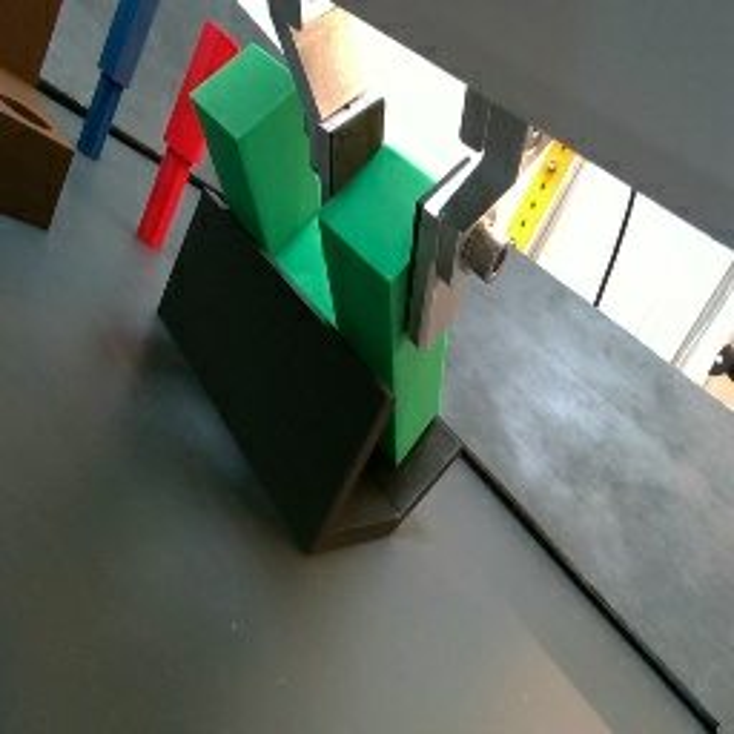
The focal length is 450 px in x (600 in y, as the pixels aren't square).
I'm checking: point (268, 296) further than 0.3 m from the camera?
No.
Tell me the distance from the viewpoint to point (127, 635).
Close to 0.09 m.
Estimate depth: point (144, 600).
Point (144, 600) sits about 0.10 m away.
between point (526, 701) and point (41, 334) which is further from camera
That would be point (526, 701).
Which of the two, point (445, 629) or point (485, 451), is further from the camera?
Point (485, 451) lies farther out.
